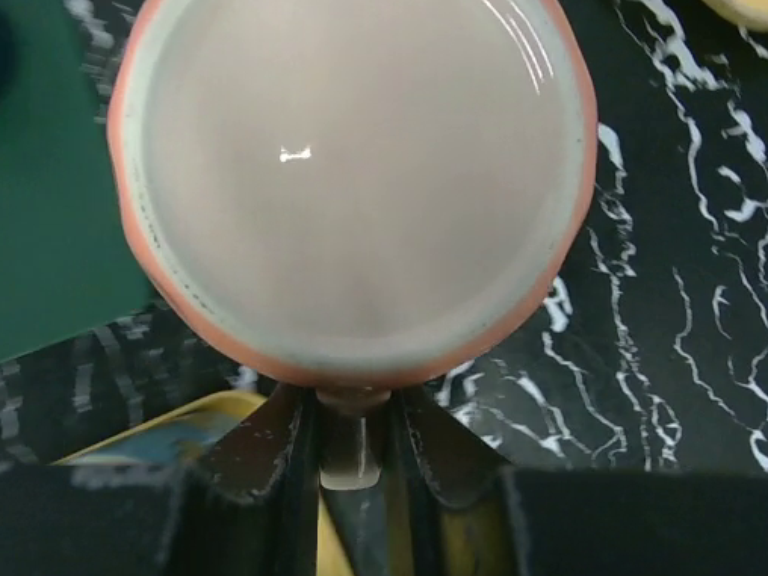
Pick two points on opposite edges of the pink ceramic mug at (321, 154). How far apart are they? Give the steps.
Actual span ~ 7.0 cm
Edges: (112, 154), (594, 154)
Apparent span = 594 - 112 = 482 px
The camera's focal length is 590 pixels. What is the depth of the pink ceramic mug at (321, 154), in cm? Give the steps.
Distance = focal length * actual span / apparent span = 590 * 7.0 / 482 = 8.6 cm
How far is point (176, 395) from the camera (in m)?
0.340
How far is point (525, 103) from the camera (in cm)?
8.6
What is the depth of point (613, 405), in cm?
31.3
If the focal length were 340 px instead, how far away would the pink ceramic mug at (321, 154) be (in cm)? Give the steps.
Distance = focal length * actual span / apparent span = 340 * 7.0 / 482 = 4.9 cm
